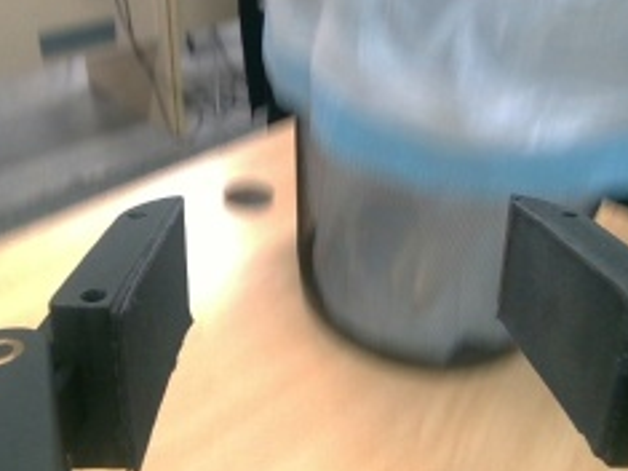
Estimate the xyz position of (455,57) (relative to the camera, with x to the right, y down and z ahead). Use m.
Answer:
(0.056, -0.071, 0.230)

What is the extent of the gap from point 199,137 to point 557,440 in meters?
1.640

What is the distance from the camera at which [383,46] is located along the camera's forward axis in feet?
0.775

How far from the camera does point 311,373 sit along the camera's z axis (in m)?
0.390

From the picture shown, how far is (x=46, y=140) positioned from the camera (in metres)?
1.801

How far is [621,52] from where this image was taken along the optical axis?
9.38 inches

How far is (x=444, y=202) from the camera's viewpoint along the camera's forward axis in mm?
324

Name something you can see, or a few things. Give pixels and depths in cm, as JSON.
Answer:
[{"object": "waste bin", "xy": [468, 153], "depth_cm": 24.1}]

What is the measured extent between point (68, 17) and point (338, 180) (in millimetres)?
1362

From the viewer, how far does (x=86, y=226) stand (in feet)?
1.628

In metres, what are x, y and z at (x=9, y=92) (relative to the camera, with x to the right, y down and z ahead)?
(-1.126, -0.527, 2.058)

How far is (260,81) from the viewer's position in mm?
1604

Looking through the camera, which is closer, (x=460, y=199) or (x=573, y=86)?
(x=573, y=86)

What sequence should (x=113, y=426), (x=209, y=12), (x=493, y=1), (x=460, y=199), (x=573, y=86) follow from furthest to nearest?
(x=209, y=12), (x=460, y=199), (x=573, y=86), (x=493, y=1), (x=113, y=426)

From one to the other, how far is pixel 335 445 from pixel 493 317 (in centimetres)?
13.0

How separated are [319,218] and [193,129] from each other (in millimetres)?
1601

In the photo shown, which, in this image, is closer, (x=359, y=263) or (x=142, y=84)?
(x=359, y=263)

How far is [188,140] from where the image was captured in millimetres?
1843
